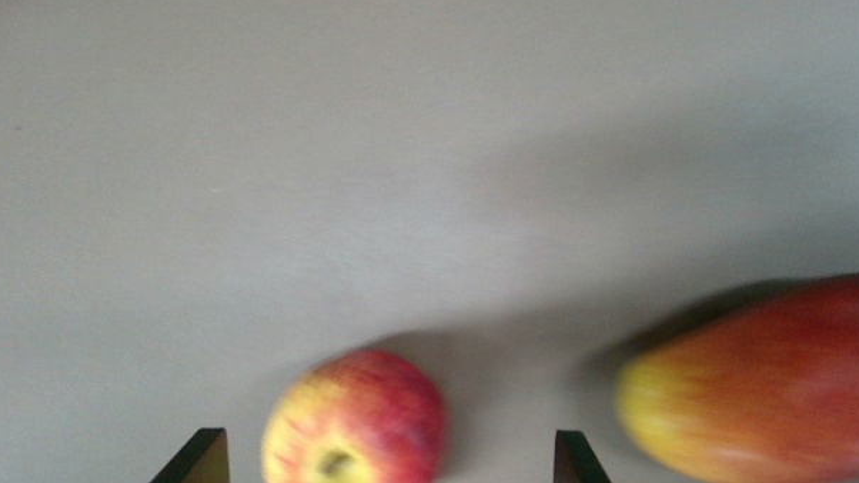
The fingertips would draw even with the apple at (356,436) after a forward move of 3.3 centimeters.
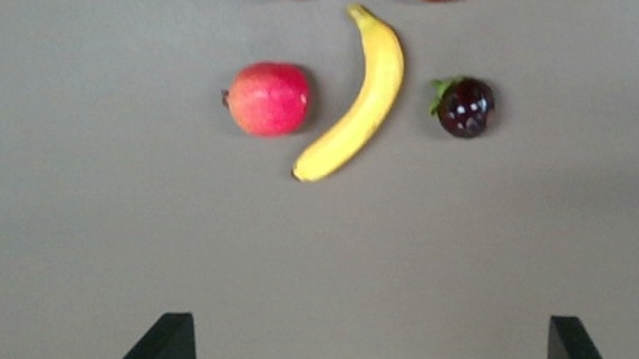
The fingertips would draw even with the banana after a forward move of 44.4 centimeters.
